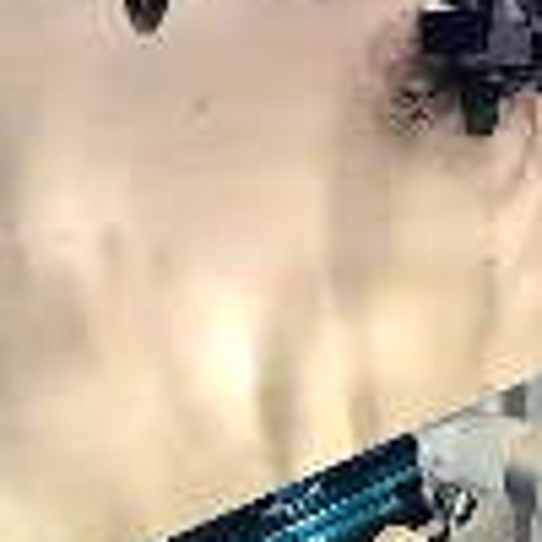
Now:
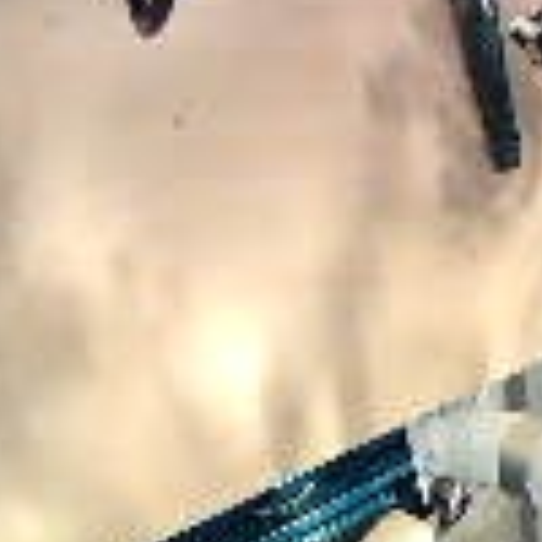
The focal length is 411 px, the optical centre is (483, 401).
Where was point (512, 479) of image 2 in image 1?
[518, 488]
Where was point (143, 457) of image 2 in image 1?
[145, 456]
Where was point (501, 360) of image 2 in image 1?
[503, 365]
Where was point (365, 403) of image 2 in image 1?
[368, 406]
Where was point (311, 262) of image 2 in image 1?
[323, 262]
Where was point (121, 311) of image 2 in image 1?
[127, 305]
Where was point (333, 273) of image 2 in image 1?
[344, 274]
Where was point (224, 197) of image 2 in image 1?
[237, 192]
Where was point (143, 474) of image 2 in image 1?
[145, 473]
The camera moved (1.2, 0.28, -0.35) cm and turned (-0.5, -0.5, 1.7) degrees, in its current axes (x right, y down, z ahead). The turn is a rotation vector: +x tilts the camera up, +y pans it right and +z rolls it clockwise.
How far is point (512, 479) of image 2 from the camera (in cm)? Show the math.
Match in image 1: (518, 488)
Lens distortion: small
Without the rotation = (518, 488) rotated by (0.5, 0.5, -1.7) degrees = (524, 483)
Disparity in x = 524 − 512 = 12 px
Pixels from centre = 524 − 483 = 41 px
Depth = (focal length × move right − pixels from centre × move ahead) ÷ disparity = (411 × 1.2 − 41 × (-0.35)) ÷ 12 = (493.2 − (-14.35)) ÷ 12 = 507.55 ÷ 12 = 42.3 cm
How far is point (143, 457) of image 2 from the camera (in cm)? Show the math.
Match in image 1: (145, 456)
Lens distortion: too large to triangulate
Estimated depth ≈ 25.2 cm
